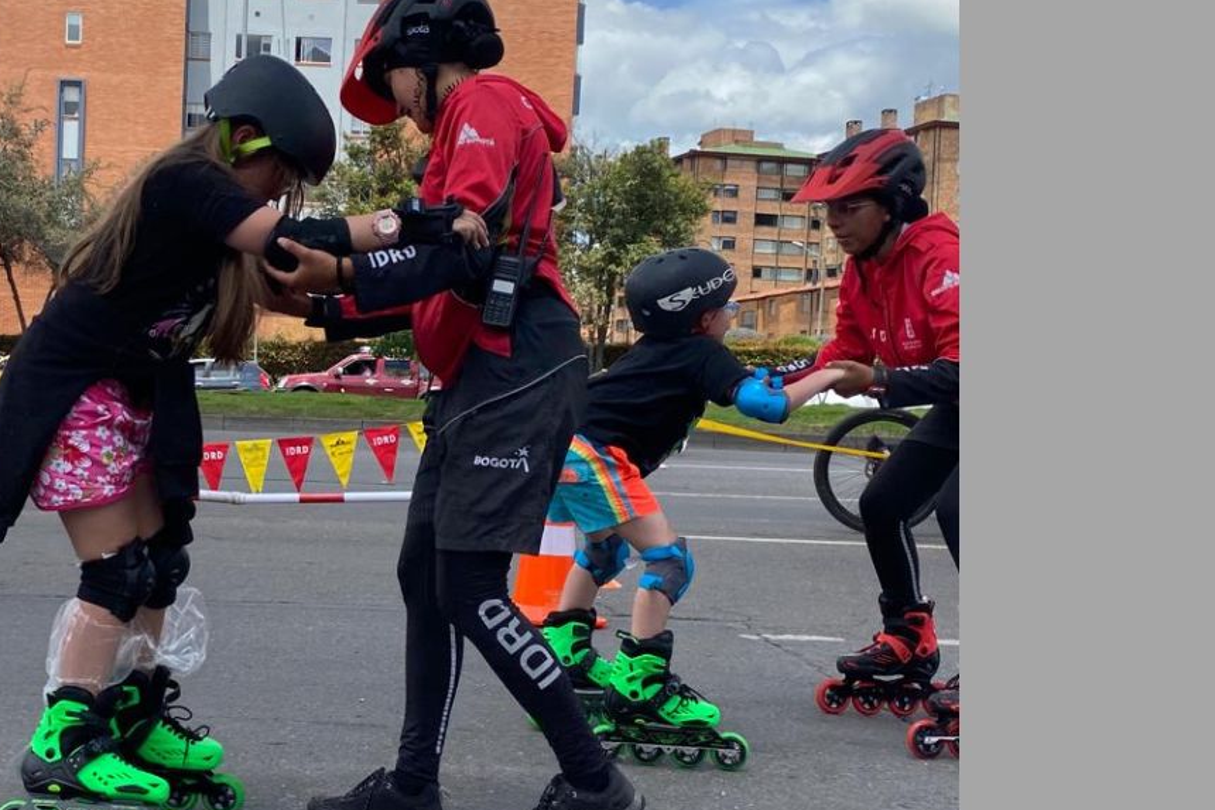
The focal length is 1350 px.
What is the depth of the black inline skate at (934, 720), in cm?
409.8
